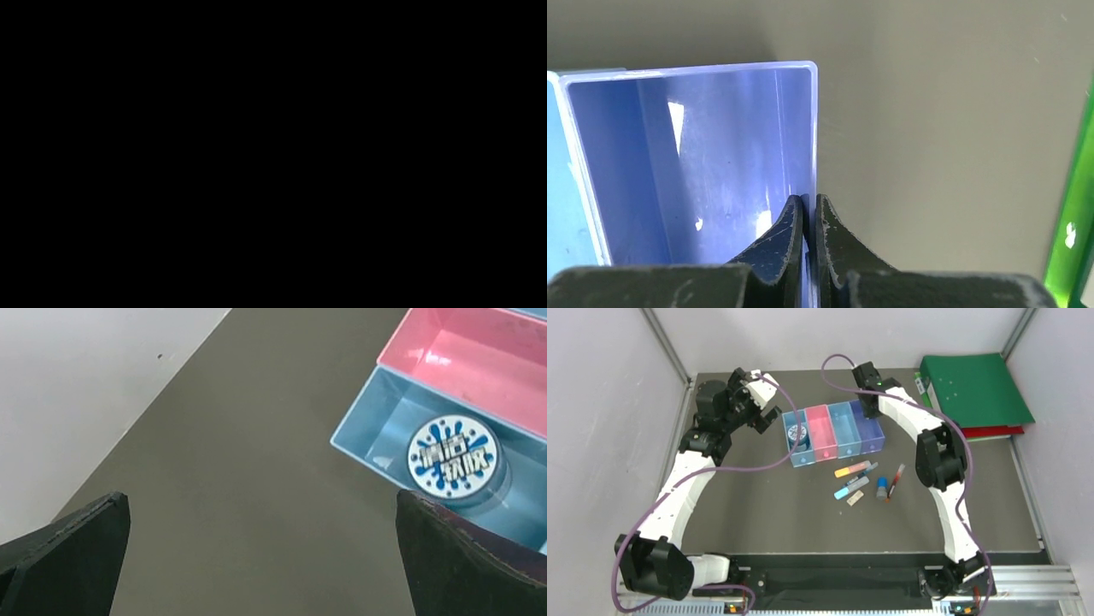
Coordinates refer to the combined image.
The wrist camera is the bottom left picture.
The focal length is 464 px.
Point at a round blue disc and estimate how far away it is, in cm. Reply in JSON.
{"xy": [452, 458], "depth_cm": 31.6}
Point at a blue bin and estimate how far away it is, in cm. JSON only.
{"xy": [364, 429], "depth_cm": 39.6}
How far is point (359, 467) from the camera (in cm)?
42.9
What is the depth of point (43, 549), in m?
0.096
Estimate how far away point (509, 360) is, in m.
0.379
